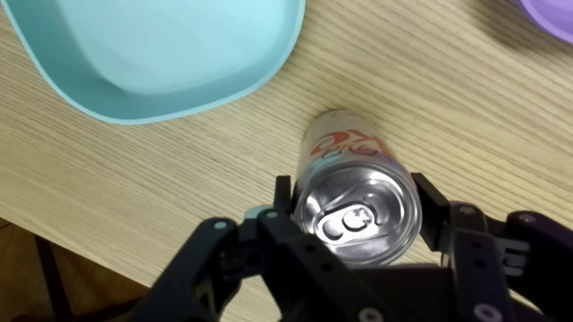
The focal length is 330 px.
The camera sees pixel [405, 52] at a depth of 21.3 centimeters.
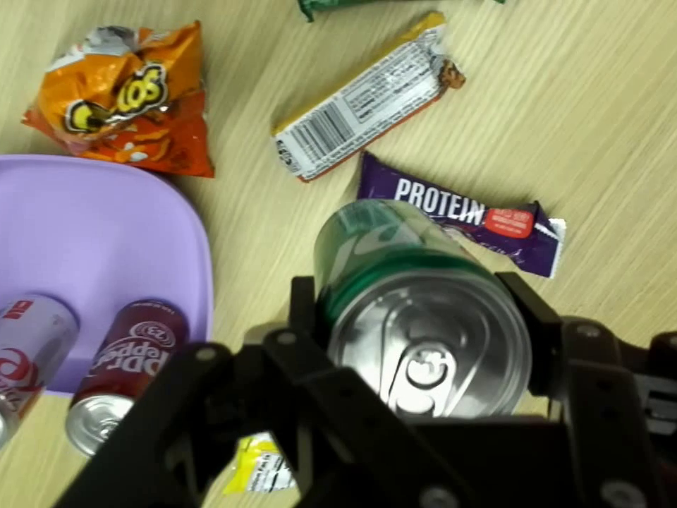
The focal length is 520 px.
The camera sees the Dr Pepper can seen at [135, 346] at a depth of 32.9 centimeters.
